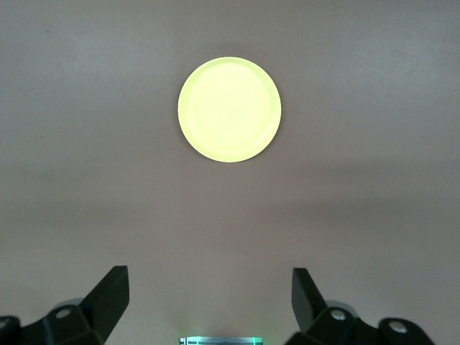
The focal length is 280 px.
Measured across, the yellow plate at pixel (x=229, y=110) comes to 188 mm.
